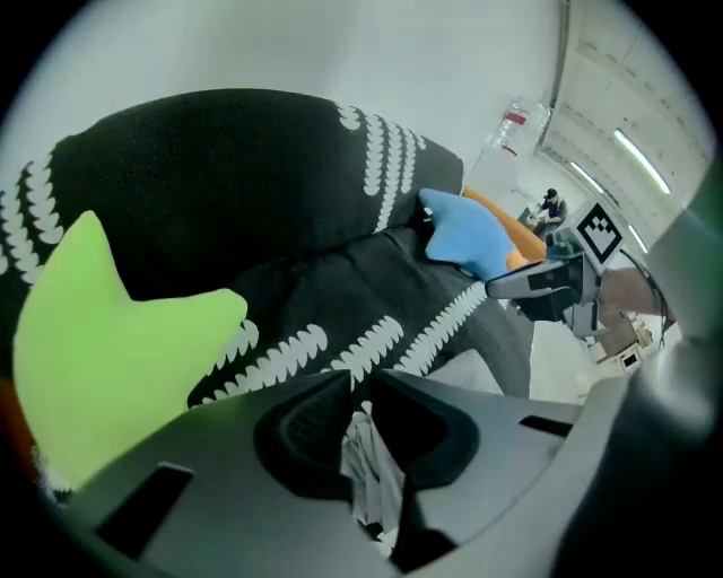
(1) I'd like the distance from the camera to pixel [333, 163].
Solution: 26.4 cm
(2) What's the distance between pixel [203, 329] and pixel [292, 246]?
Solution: 21.9 cm
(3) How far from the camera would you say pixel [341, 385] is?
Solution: 8.5 cm
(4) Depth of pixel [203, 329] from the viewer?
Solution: 11.1 cm
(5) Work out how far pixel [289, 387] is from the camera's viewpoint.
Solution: 7.0 cm
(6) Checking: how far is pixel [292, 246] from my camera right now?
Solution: 30.1 cm
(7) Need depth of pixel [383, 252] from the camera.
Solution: 39.9 cm
